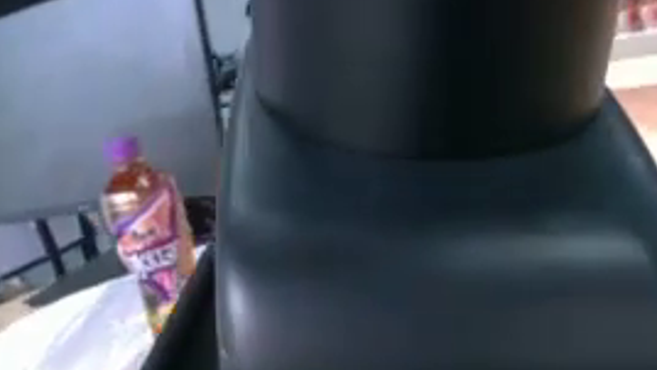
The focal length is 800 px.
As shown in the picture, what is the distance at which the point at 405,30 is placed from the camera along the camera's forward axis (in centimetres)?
6.3

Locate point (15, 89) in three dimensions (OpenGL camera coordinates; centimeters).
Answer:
(-42.1, 12.7, -111.0)

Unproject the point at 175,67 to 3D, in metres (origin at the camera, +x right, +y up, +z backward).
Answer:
(-0.172, 0.130, -0.931)

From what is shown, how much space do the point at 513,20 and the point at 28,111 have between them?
1120mm

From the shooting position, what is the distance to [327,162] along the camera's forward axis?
0.222 ft

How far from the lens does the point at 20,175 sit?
1.128m

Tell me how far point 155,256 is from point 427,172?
0.579 meters

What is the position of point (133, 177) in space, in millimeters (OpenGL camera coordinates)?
(-151, 4, -633)

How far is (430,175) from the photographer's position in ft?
0.217

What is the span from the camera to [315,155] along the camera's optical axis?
0.068 meters

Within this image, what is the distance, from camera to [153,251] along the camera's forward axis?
24.52 inches

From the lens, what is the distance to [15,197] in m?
1.139

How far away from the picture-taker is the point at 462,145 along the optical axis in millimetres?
66

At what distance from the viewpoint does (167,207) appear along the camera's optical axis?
24.75 inches
